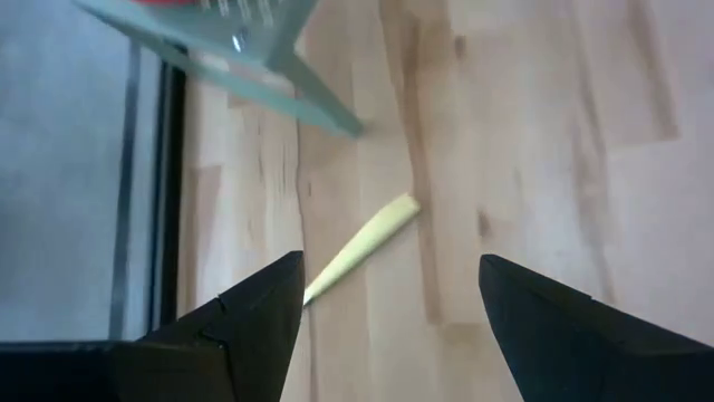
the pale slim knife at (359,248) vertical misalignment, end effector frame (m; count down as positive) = +0.071
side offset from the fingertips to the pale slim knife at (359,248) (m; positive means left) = +0.011
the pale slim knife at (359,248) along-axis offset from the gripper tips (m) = 0.153
